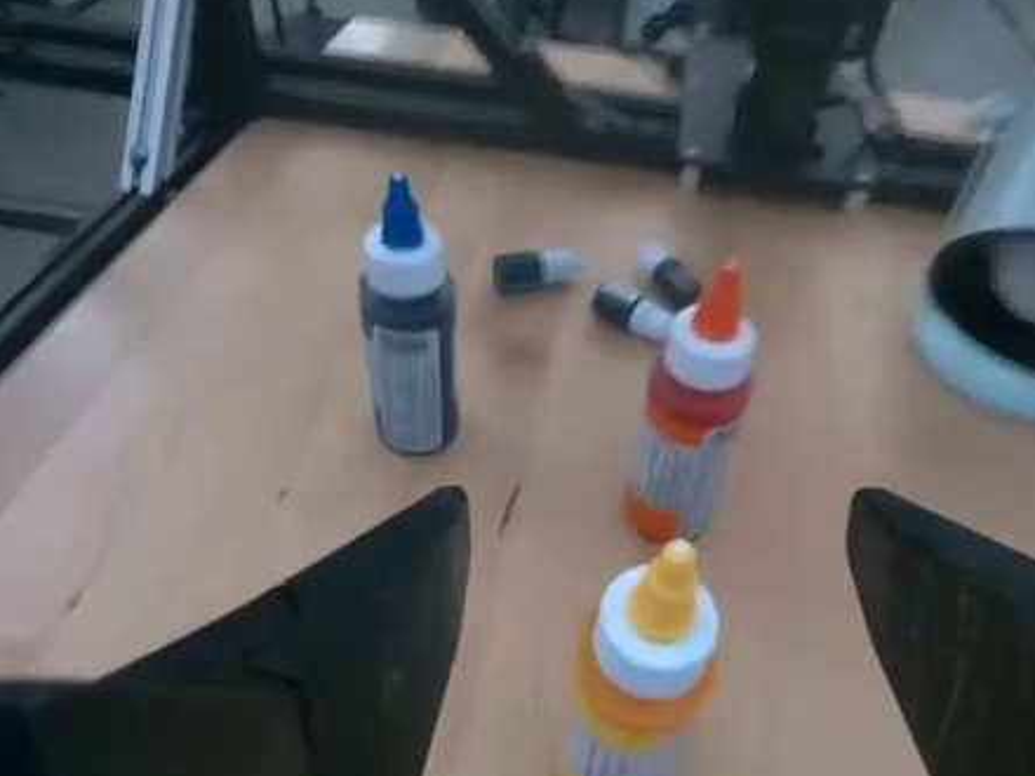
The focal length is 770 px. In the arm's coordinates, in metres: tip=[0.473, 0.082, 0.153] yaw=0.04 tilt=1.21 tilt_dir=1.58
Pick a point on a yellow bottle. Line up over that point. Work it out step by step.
Yellow bottle: at (636, 692)
Where the gripper would land: below the picture
Gap right in the picture ≈ 0.005 m
Gap up in the picture ≈ 0.016 m
Picture right, in the arm's axes = (cos(yaw), sin(yaw)) = (cos(0.04), sin(0.04)) = (0.999, 0.040)
Picture up, in the arm's axes = (-sin(yaw), cos(yaw)) = (-0.040, 0.999)
Move = gap right × picture right + gap up × picture up = 0.005 × (0.999, 0.040) + 0.016 × (-0.040, 0.999) = (0.004, 0.016) m
New position = tip + move = (0.473, 0.082) + (0.004, 0.016) = (0.477, 0.098) m
Length of the move = √(0.004² + 0.016²) = 0.016 m
Lined up before moving (within 0.02 m)? 0.016 < 0.02, so yes
